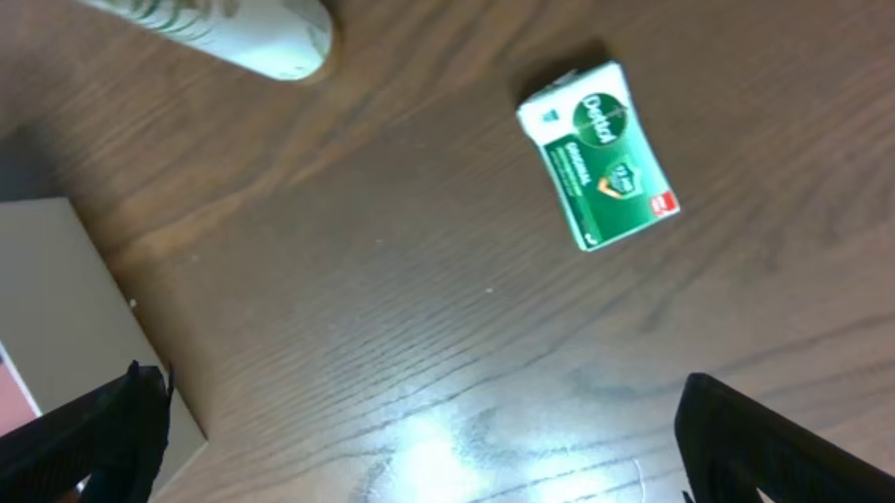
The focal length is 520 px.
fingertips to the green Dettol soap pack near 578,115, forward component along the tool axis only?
about 19.3 cm
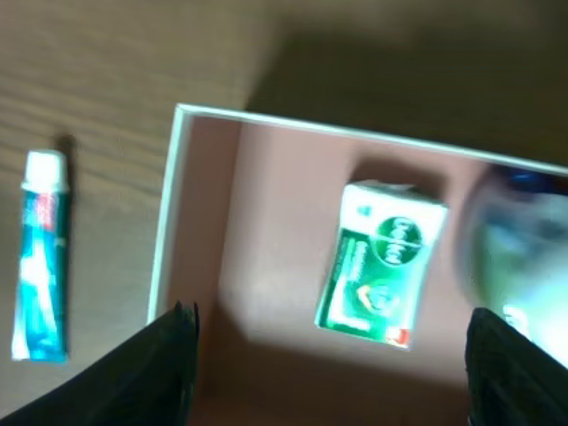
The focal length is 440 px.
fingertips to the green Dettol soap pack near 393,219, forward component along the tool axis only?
about 13.7 cm
